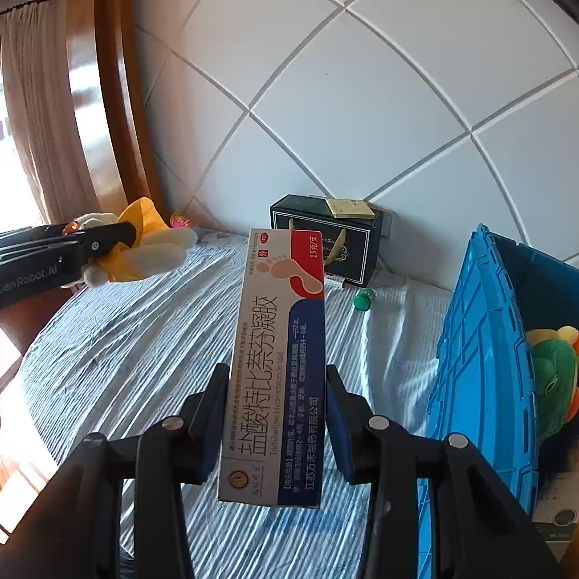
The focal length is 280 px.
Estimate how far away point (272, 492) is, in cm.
8.4
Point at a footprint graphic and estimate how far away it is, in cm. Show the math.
Pixel: (282, 268)
Edge pixels: (266, 260), (322, 285)
Span in the image = √((322 − 266)² + (285 − 260)²) = 61 px
True span ≈ 3.0 cm
Distance = focal length × true span ÷ span in the image = 280 × 3.0 ÷ 61 = 13.8 cm
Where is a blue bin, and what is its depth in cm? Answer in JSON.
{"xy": [495, 381], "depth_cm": 17.0}
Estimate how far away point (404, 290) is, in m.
0.678
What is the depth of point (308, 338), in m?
0.116
